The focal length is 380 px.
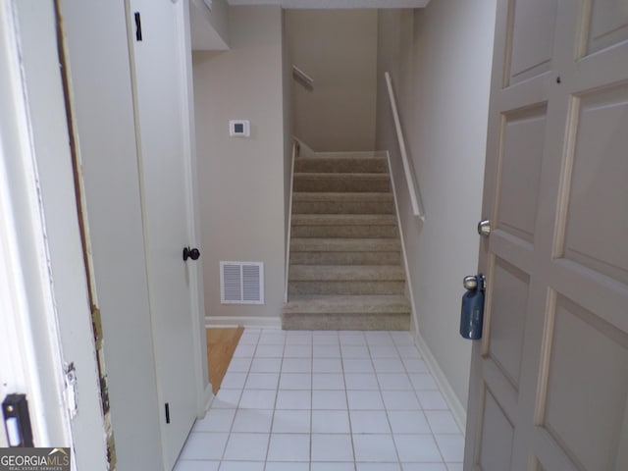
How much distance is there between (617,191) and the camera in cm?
68

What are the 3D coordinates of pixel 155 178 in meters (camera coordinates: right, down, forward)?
(-0.61, -0.22, 1.48)

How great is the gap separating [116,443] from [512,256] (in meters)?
1.27

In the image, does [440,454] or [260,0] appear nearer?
[440,454]

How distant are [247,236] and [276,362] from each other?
101cm

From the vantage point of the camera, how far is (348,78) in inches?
203

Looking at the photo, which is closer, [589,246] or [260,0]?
[589,246]

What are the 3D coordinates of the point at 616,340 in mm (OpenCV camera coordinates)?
(538, 187, 680)

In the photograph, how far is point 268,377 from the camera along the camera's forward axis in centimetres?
248

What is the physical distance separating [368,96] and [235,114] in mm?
2817

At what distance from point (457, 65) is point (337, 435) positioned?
2.03m

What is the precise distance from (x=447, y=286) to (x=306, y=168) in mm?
2665

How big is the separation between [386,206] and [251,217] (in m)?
1.55

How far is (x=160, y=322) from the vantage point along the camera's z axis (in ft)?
4.93

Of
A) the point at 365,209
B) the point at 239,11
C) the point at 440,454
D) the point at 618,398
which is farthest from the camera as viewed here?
the point at 365,209

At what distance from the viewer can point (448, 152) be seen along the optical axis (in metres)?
2.20

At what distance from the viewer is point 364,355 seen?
277cm

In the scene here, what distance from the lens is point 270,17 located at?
2770 mm

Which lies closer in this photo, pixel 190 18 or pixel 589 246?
pixel 589 246

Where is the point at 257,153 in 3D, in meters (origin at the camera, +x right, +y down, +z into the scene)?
(-0.44, -0.64, 2.97)

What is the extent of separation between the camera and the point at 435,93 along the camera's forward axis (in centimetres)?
244

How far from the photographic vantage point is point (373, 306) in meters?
3.17

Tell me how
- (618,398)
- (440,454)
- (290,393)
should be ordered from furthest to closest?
1. (290,393)
2. (440,454)
3. (618,398)
